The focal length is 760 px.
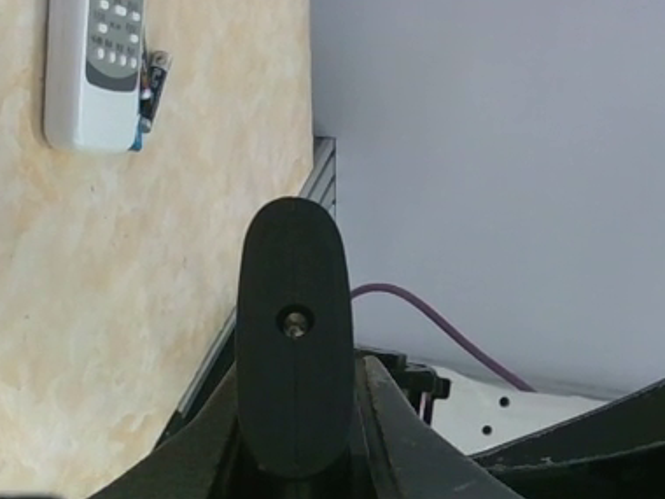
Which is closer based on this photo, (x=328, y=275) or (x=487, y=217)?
(x=328, y=275)

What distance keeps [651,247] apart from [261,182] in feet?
1.34

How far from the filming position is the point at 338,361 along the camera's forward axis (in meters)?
0.09

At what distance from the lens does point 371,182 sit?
2.627ft

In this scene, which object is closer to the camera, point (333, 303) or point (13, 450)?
point (333, 303)

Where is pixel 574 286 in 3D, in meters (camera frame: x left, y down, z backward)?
(-0.254, 0.039, -0.802)

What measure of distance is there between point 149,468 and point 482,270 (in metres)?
0.75

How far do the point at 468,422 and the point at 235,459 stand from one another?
408 millimetres

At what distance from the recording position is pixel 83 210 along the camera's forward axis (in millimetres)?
336

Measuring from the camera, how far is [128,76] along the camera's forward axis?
12.90 inches

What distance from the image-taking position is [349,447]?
0.09 m

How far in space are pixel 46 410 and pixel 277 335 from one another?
26.7 centimetres

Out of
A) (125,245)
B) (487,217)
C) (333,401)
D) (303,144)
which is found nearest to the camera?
(333,401)

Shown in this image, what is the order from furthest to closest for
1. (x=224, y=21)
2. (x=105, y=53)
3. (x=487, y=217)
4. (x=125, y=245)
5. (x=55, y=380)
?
(x=487, y=217) → (x=224, y=21) → (x=125, y=245) → (x=55, y=380) → (x=105, y=53)

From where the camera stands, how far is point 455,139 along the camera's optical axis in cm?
74.7

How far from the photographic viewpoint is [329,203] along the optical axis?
814 mm

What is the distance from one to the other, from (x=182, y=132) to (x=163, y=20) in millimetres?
65

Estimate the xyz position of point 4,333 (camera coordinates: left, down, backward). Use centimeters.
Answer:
(12.9, 3.3, -29.1)

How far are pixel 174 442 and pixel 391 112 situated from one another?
670 mm

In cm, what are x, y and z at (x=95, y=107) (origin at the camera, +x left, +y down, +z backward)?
(9.6, -5.7, -30.4)

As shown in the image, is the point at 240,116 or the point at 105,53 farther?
the point at 240,116

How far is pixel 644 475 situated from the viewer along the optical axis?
18.6 cm

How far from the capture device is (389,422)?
0.12 metres
